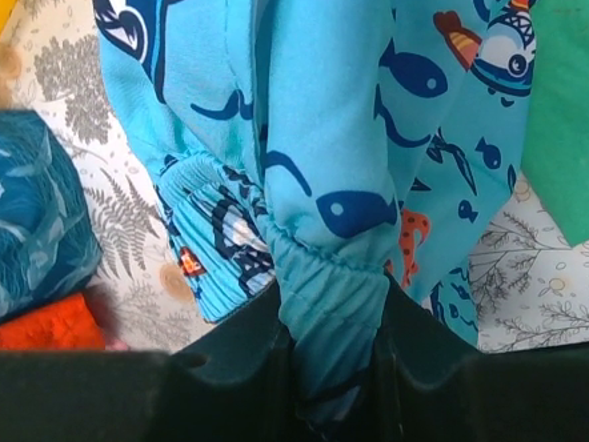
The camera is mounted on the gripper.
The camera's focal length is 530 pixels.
(1) does the camera sit more than 300 millimetres from pixel (567, 21)
A. Yes B. No
Solution: B
(2) How far are pixel (267, 333) and pixel (547, 37) from each other?
A. 233 millimetres B. 165 millimetres
Solution: A
(3) Which one is more distant from the lens: pixel (547, 37) or pixel (267, 333)?
A. pixel (547, 37) B. pixel (267, 333)
Solution: A
(4) Could you estimate how far pixel (343, 75) is from the camera?
A. 180 millimetres B. 86 millimetres C. 41 millimetres
Solution: B
(5) Compute the depth of pixel (556, 300) in camera coordinates.
A. 229 millimetres B. 325 millimetres
Solution: B
(6) Are the camera and pixel (225, 60) separated by more than 49 millimetres?
A. No B. Yes
Solution: B
(7) From this vantage point, how far off is pixel (285, 203)?
A. 188 millimetres B. 92 millimetres
Solution: B
